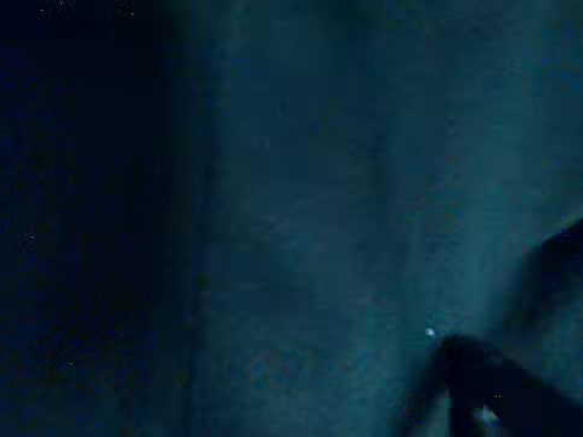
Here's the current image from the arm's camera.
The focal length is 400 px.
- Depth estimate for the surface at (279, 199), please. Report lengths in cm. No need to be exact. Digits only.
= 9
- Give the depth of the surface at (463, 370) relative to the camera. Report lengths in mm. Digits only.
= 90
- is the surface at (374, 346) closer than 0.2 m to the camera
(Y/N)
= Y
